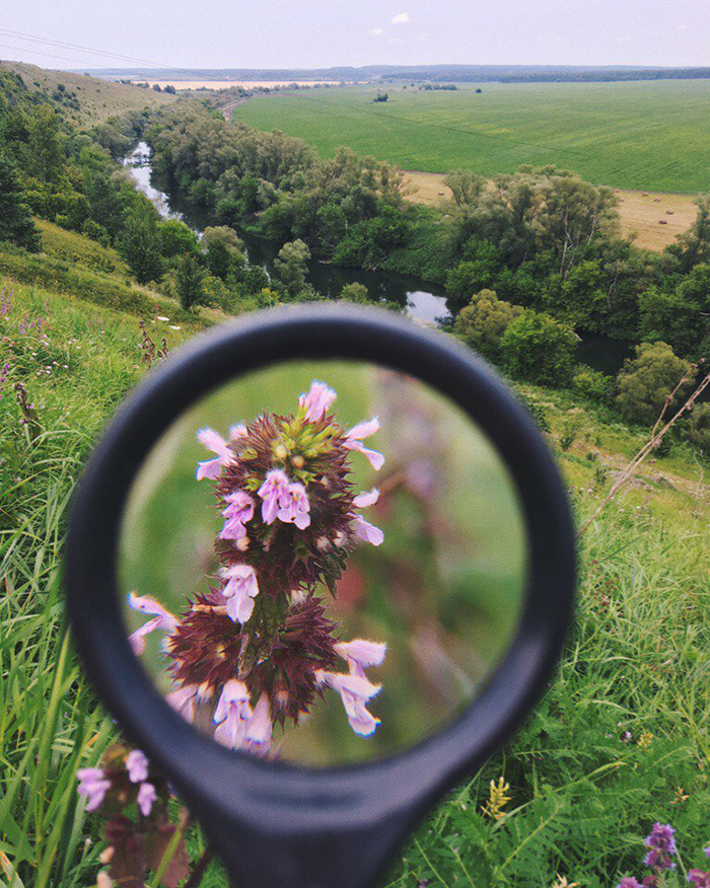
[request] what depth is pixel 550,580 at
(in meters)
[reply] Maybe 0.097 m.
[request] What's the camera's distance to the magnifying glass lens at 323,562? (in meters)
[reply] Close to 0.103 m.
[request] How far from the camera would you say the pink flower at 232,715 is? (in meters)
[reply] Close to 0.102 m.
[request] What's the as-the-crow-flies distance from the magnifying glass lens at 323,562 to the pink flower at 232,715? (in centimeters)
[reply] roughly 3.0 cm
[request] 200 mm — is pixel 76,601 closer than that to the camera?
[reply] yep
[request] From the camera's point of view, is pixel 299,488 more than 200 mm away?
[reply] nope
